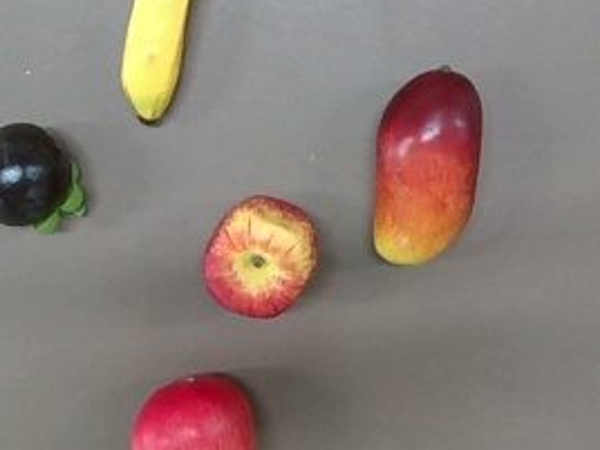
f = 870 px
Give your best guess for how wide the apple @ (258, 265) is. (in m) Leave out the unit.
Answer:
0.062
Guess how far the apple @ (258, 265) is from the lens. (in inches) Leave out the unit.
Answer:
20.1
